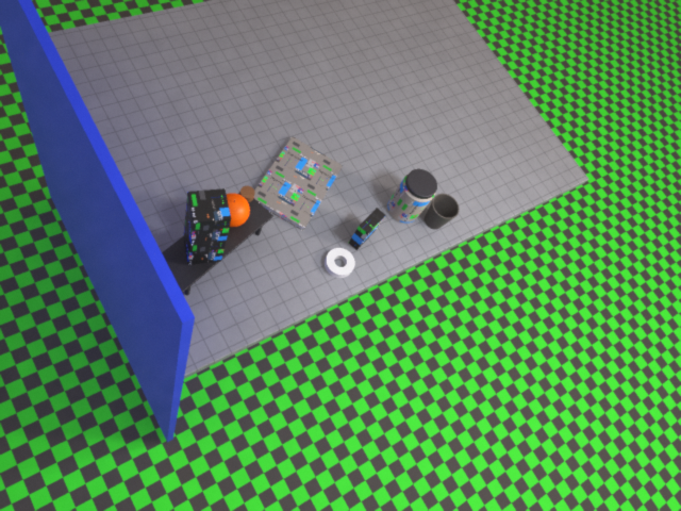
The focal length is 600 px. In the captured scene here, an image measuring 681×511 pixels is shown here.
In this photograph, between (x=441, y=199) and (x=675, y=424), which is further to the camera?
(x=675, y=424)

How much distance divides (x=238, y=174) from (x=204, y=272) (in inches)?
12.58

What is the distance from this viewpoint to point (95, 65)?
1513 millimetres

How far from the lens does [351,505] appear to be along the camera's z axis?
1.969 metres

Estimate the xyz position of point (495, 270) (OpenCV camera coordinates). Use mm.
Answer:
(656, 65, 2531)

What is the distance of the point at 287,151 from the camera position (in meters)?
1.541

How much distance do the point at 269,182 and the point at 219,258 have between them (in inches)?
11.27

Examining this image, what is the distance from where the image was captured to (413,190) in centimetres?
144.7

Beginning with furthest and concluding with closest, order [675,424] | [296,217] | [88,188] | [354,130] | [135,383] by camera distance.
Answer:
[675,424] → [135,383] → [354,130] → [296,217] → [88,188]

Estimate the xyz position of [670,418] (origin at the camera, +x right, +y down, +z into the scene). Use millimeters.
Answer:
(1358, 671, 2455)

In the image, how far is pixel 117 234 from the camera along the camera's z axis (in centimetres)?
110.4

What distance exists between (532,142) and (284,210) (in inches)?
33.13

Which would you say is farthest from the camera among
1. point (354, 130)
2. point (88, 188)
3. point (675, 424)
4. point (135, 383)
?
point (675, 424)

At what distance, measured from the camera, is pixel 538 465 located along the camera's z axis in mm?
2209

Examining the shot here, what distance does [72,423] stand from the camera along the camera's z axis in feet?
6.060

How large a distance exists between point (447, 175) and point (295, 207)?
469 millimetres

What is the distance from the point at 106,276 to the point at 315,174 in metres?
0.599

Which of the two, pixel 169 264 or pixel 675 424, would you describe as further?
pixel 675 424

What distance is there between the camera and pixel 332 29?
1.796 meters

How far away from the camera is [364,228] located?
1.414m

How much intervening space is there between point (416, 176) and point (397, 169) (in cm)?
17.5

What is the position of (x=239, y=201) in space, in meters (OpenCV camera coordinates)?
(-0.219, -0.117, 1.301)
